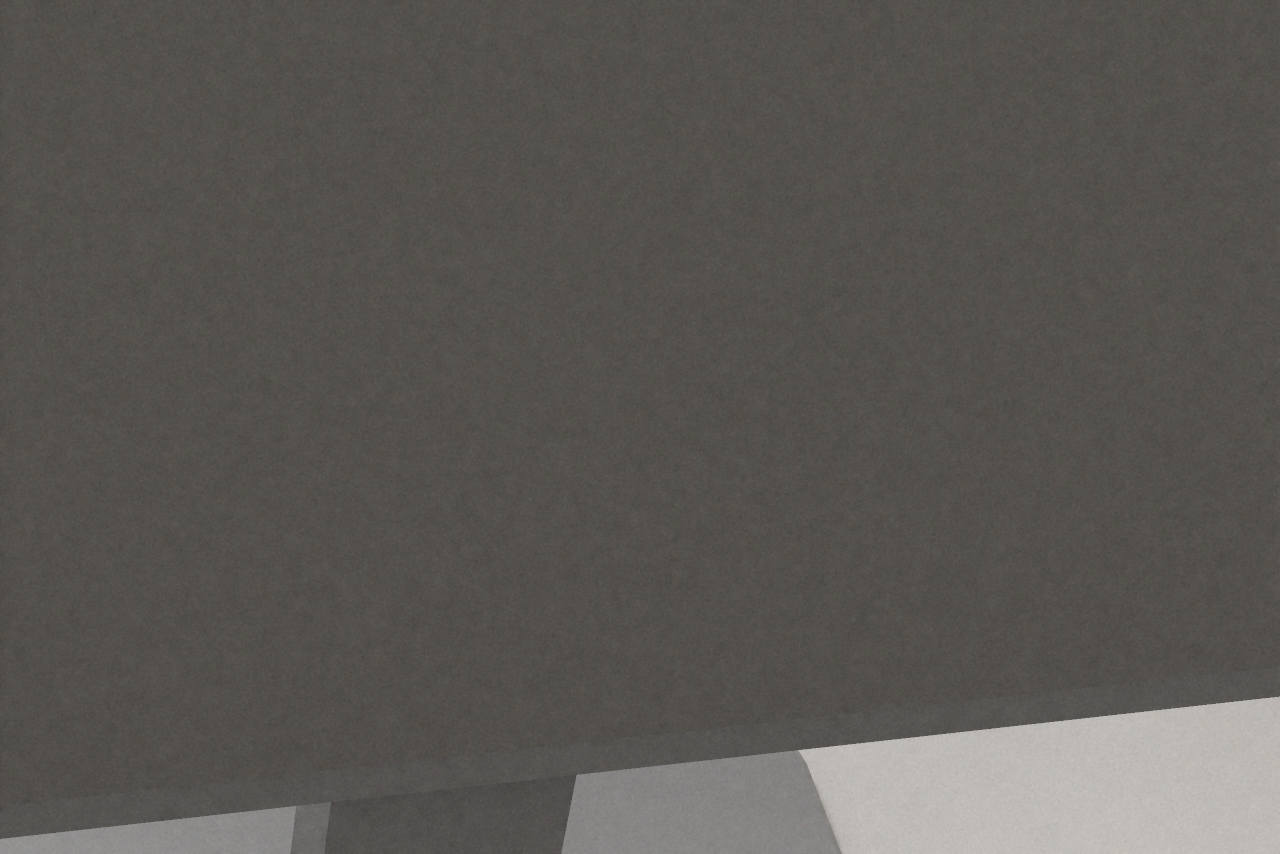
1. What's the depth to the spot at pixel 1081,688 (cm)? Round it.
About 88 cm.
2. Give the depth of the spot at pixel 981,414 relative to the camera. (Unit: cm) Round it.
Its depth is about 81 cm.
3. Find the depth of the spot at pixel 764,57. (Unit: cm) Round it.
Depth: 73 cm.
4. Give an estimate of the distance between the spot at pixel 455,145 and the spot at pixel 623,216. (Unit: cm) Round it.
About 4 cm apart.
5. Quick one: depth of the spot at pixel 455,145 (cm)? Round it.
72 cm from the camera.
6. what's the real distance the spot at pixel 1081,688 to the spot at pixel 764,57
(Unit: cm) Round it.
About 21 cm.
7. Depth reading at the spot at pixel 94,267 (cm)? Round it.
Estimated at 72 cm.
